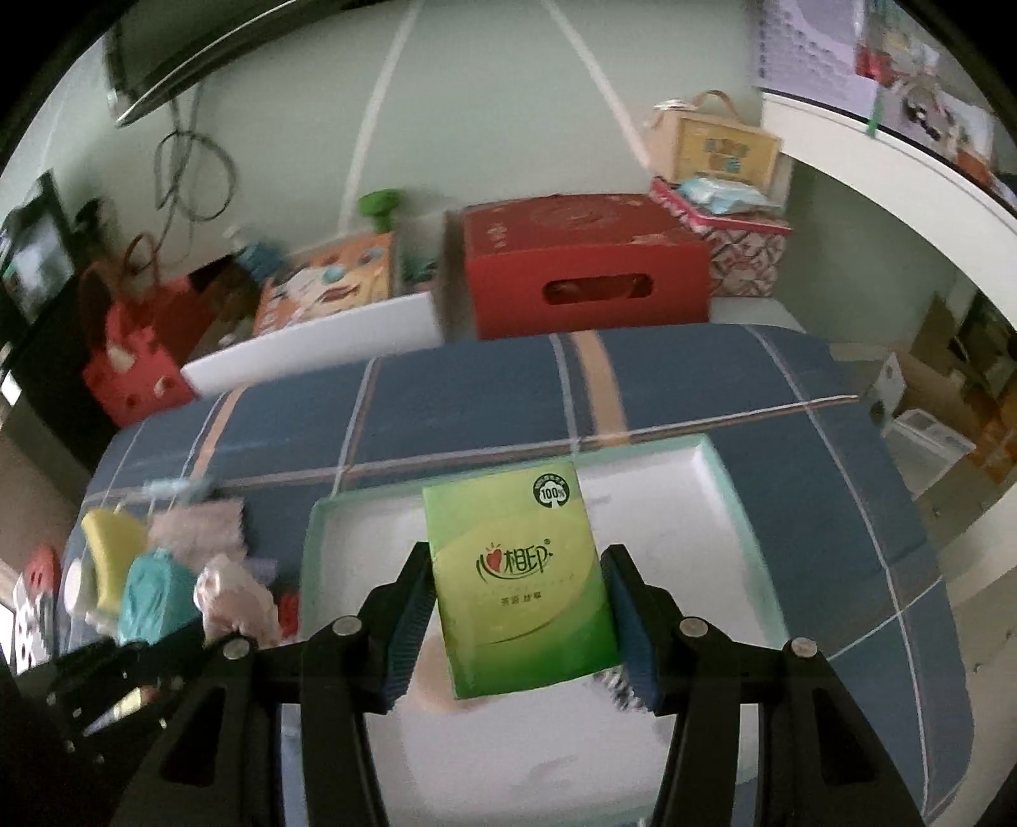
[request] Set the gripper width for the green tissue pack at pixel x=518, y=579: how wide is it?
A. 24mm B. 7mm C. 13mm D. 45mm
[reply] D. 45mm
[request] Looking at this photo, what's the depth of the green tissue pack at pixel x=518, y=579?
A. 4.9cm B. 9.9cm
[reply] B. 9.9cm
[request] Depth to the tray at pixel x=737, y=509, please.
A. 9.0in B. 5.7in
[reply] A. 9.0in
